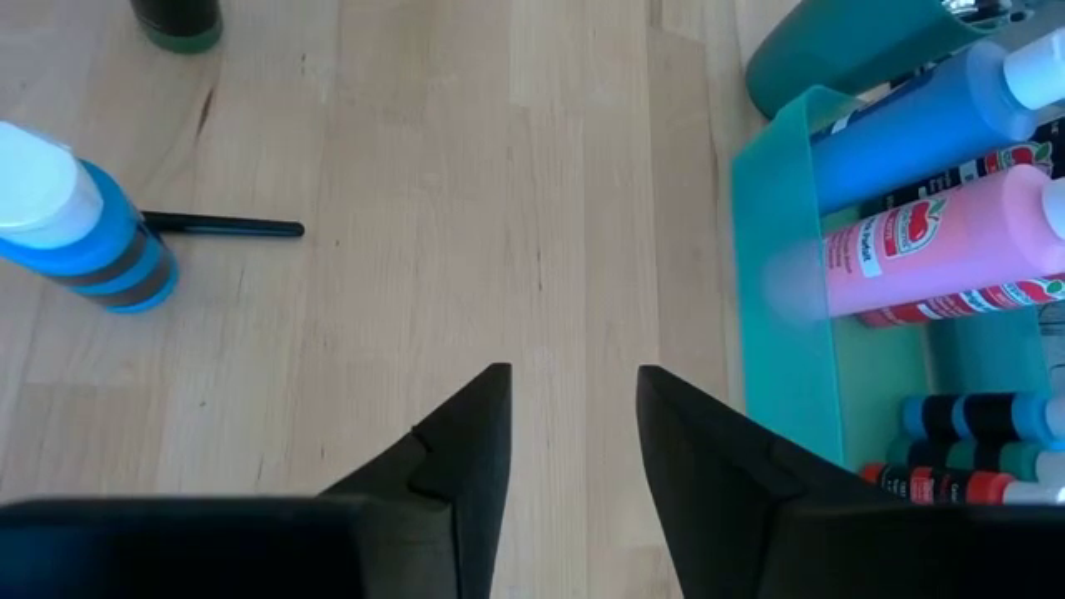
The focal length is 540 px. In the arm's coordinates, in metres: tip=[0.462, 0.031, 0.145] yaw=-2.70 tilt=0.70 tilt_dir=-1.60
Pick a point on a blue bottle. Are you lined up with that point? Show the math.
Blue bottle: pixel (959, 113)
Spot straight below the gripper: (433, 416)
Error right in the image: about 0.205 m
Error up in the image: about 0.130 m
Image right, in the arm's axes = (cos(yaw), sin(yaw)) = (cos(-2.70), sin(-2.70)) = (-0.904, -0.427)
Image up, in the arm's axes = (-sin(yaw), cos(yaw)) = (0.427, -0.904)
Move = error right * image right + error up * image up = 0.205 * (-0.904, -0.427) + 0.130 * (0.427, -0.904) = (-0.130, -0.205) m
New position = tip + move = (0.462, 0.031) + (-0.130, -0.205) = (0.332, -0.174) m
Length of the move = sqrt((-0.130)^2 + (-0.205)^2) = 0.243 m
Lined up (within 0.02 m)? 0.243 >= 0.02, so no
